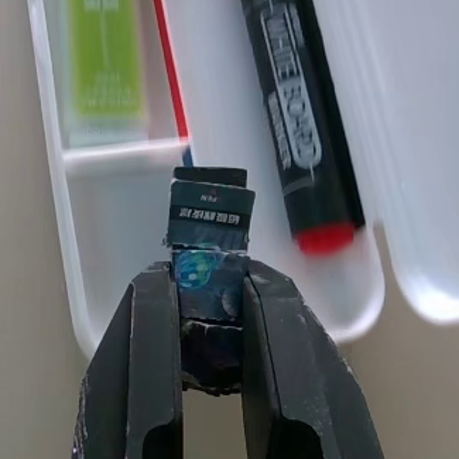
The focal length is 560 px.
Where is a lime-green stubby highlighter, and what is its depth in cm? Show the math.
Location: (103, 84)
Edge pixels: (62, 29), (138, 24)
Apparent size = sqrt((138 - 62)^2 + (29 - 24)^2) = 76 px
Physical size ≈ 2.3 cm
Distance from the camera = focal length * physical size / apparent size = 560 * 2.3 / 76 = 16.9 cm
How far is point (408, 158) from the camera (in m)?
0.153
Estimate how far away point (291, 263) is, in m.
0.161
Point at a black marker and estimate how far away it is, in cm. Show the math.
Location: (322, 229)
Edge pixels: (261, 86), (315, 74)
Apparent size = sqrt((315 - 261)^2 + (86 - 74)^2) = 55 px
Physical size ≈ 1.6 cm
Distance from the camera = focal length * physical size / apparent size = 560 * 1.6 / 55 = 16.3 cm
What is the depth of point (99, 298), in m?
0.159
